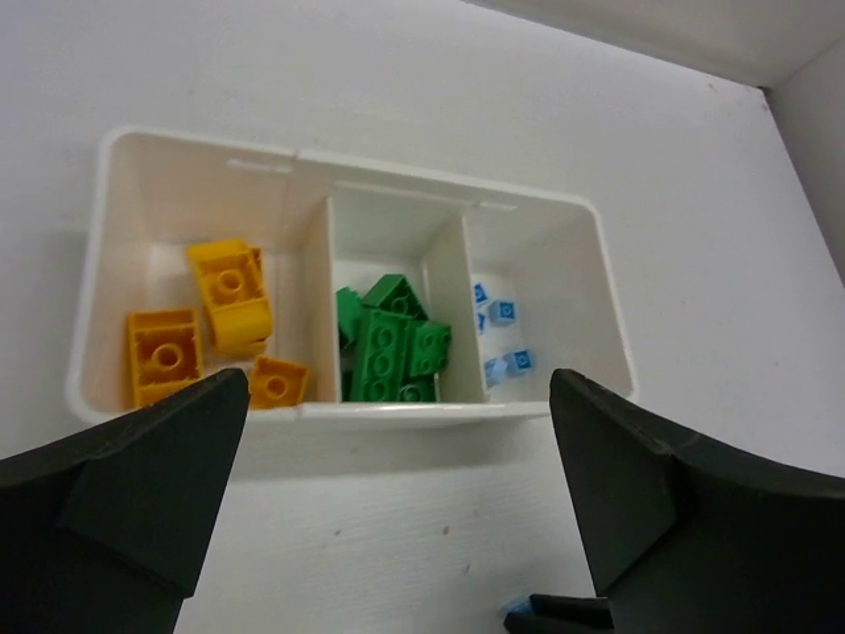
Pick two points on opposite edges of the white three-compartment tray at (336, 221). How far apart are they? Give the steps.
Physical size ≈ 28.5 cm
Edges: (83, 275), (613, 287)
Size in pixels = √((613 - 83)² + (287 - 275)²) = 530 px
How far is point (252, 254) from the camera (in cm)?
31.2
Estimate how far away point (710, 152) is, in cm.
60.0
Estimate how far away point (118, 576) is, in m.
0.087
